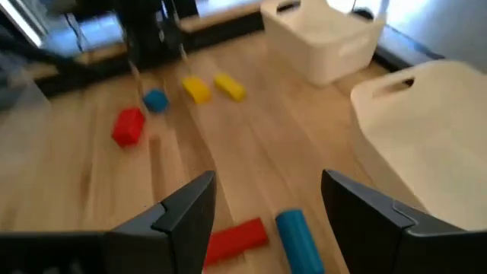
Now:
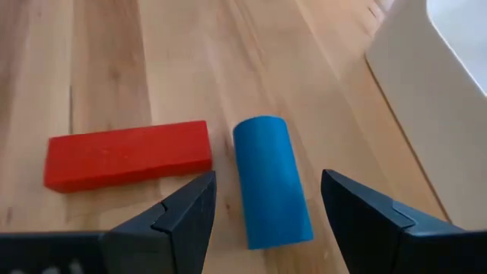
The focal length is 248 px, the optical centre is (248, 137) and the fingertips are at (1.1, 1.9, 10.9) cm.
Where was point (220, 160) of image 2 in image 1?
[271, 237]
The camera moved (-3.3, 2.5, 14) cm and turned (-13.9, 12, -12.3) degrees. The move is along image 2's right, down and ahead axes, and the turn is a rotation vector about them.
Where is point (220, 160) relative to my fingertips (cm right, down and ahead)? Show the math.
In image 1: (271, 237)
Lens distortion: small, but the shift is too small to rely on once the turn is undone
Estimated depth ≈ 14.6 cm
Right of the camera = (x - centre x) · depth / focal length = (220 - 248) · 14.6 / 248 = -1.6 cm
Down from the camera = (y - centre y) · depth / focal length = (160 - 137) · 14.6 / 248 = 1.4 cm
Offset = (right, down, depth) - fingertips = (-1.6, 1.4, 14.6) - (1.1, 1.9, 10.9) = (-2.7, -0.5, 3.7) cm
If I closed now, would that point be between the fingertips? no
